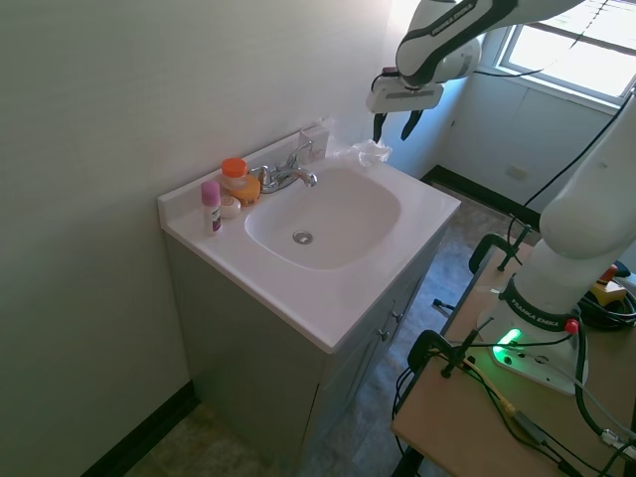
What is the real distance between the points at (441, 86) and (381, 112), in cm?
15.8
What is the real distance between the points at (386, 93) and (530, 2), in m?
0.359
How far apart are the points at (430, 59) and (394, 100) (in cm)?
21.9
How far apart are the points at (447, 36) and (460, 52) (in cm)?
9.5
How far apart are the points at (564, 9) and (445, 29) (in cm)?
17.7
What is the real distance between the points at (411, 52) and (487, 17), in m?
0.148
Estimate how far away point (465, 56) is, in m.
0.772
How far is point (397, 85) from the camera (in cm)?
91.1
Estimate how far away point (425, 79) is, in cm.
76.4
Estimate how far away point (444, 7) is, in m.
0.781
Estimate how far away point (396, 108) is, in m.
0.962
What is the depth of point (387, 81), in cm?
90.6
